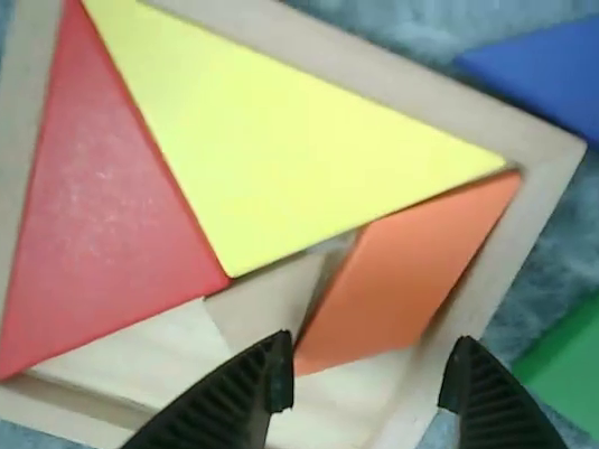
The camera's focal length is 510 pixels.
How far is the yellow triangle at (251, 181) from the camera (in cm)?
12.0
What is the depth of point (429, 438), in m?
0.15
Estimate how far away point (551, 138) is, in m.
0.12
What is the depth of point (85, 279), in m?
0.13
